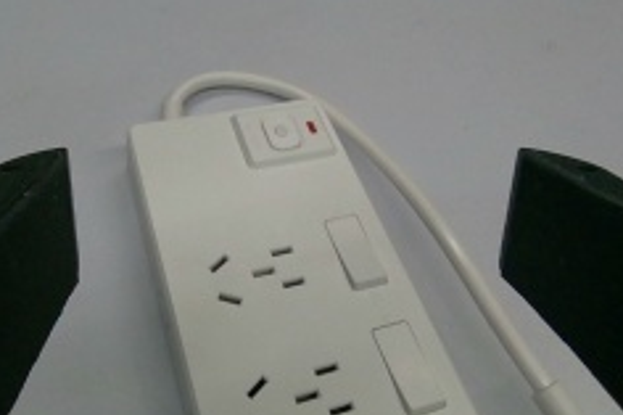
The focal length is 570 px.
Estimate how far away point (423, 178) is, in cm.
26.4
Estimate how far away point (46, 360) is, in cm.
19.8
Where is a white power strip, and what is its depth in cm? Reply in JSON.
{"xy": [328, 408], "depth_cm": 17.5}
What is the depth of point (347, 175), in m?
0.229
